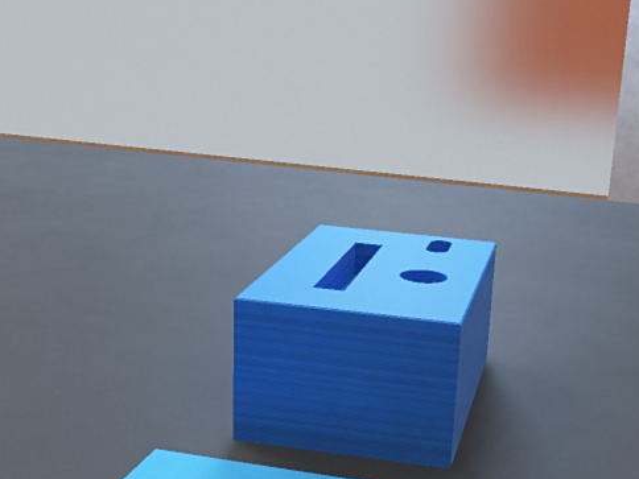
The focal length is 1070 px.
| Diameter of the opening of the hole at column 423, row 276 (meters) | 0.016 meters |
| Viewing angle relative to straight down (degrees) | 75° |
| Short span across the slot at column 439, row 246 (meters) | 0.008 meters |
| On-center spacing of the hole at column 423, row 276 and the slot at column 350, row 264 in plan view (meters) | 0.025 meters |
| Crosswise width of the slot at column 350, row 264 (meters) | 0.010 meters |
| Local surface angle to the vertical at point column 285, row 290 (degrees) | 90° |
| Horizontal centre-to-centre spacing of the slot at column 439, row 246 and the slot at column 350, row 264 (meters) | 0.042 meters |
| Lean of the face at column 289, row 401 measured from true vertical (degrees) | 0° |
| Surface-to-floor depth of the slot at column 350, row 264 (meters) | 0.012 meters |
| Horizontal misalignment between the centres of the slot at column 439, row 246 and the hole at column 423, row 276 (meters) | 0.039 meters |
